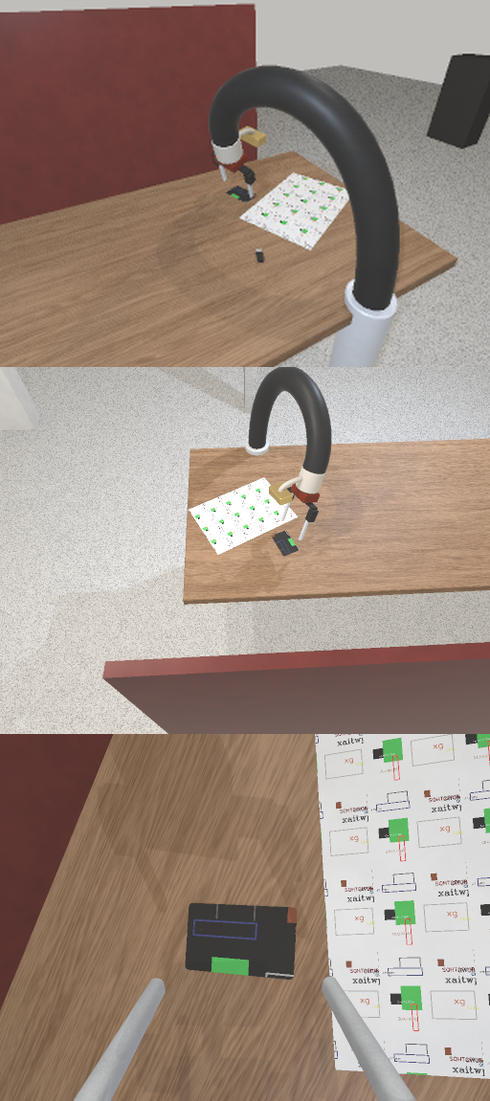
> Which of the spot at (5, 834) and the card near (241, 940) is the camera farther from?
The spot at (5, 834).
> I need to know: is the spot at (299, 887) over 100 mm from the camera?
Yes.
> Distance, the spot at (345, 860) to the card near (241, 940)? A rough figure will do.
96 mm.
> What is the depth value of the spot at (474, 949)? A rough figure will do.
153 mm.
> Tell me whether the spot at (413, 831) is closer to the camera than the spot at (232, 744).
Yes.
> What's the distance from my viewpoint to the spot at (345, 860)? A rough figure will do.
169 mm.
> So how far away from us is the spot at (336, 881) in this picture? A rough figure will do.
169 mm.
